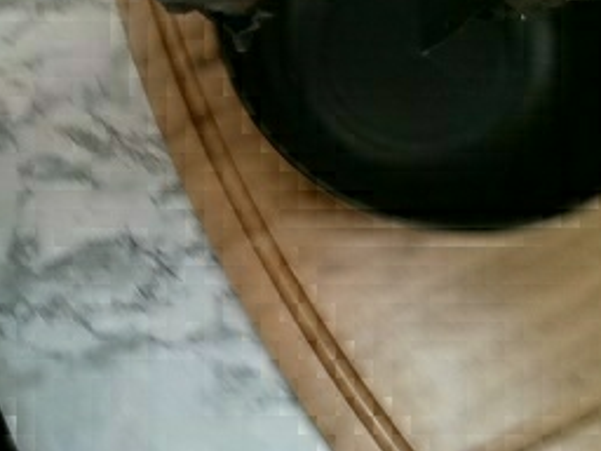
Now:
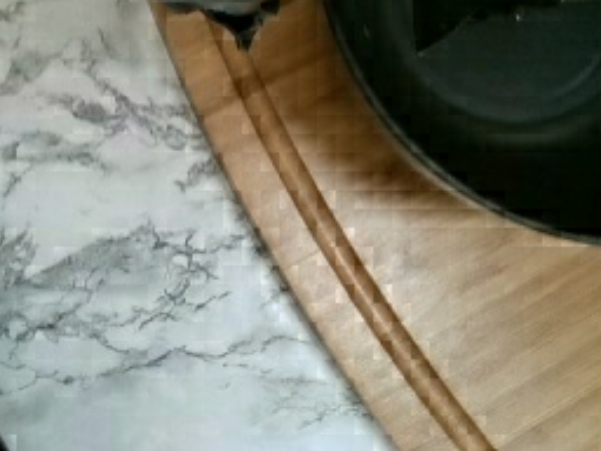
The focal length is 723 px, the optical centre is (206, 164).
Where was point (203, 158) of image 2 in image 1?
[173, 180]
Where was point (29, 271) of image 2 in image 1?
[34, 266]
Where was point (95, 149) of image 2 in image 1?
[90, 170]
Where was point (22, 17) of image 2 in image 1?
[41, 68]
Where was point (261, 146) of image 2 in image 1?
[212, 169]
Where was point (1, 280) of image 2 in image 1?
[13, 273]
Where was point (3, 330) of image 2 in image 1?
[11, 311]
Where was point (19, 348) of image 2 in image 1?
[23, 328]
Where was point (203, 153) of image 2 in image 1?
[173, 176]
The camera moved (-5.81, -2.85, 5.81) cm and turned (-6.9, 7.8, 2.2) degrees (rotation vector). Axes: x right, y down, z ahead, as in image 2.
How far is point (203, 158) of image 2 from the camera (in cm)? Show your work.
Match in image 1: (173, 180)
Lens distortion: small
With the camera's turn undone = (173, 180) rotated by (6.9, -7.8, -2.2) degrees = (72, 95)
Parallax in x = 72 − 203 = -131 px
Pixels from centre = 72 − 206 = -134 px
Depth = (focal length × move right − pixels from centre × move ahead) ÷ parallax = (723 × (-5.81) − (-134) × 5.81) ÷ (-131) = (-4200.63 − (-778.54)) ÷ (-131) = -3422.09 ÷ (-131) = 26.1 cm
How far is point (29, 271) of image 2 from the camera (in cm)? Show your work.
Match in image 1: (34, 266)
Lens distortion: small
With the camera's turn undone = (34, 266) rotated by (6.9, -7.8, -2.2) degrees = (-69, 189)
Parallax in x = -69 − 29 = -98 px
Pixels from centre = -69 − 206 = -275 px
Depth = (focal length × move right − pixels from centre × move ahead) ÷ parallax = (723 × (-5.81) − (-275) × 5.81) ÷ (-98) = (-4200.63 − (-1597.75)) ÷ (-98) = -2602.88 ÷ (-98) = 26.6 cm
